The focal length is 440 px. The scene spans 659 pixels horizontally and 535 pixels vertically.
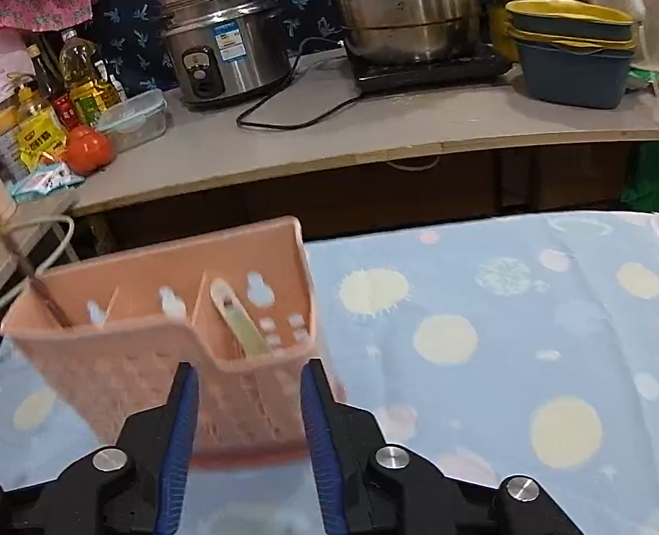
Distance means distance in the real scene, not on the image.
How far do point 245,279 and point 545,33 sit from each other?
57.0cm

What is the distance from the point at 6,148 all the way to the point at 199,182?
52.8 centimetres

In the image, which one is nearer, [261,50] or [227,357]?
[227,357]

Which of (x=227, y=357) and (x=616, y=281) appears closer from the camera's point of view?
(x=227, y=357)

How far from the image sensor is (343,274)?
0.415m

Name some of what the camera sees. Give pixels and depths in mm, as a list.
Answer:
- dotted cloth [564, 359]: 292 mm

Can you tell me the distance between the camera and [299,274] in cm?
24.4

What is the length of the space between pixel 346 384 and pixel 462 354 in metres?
0.091

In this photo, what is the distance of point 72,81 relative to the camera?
2.665ft

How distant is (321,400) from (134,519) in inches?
2.10

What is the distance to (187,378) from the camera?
0.356 ft

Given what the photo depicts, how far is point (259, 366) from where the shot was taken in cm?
21.5

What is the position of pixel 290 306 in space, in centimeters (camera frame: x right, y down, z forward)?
(-2.3, 2.3, 26.2)

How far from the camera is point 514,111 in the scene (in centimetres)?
59.0

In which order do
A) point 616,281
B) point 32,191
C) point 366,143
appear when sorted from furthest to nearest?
point 32,191, point 366,143, point 616,281

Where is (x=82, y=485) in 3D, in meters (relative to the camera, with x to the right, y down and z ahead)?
(-0.042, 0.039, 0.061)

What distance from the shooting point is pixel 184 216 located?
2.419 feet

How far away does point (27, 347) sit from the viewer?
0.211 m
